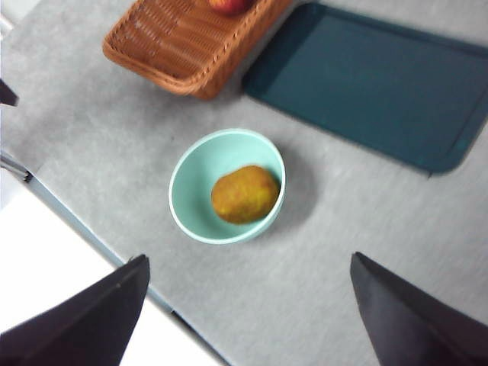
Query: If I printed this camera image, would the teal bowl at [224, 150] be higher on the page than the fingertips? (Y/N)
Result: Y.
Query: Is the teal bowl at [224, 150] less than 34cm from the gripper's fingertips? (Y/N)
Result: Y.
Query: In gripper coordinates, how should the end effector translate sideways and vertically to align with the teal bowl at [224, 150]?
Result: 2.8cm left and 3.2cm down.
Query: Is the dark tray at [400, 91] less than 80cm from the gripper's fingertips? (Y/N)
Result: Y.
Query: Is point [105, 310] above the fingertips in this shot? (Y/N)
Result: N.
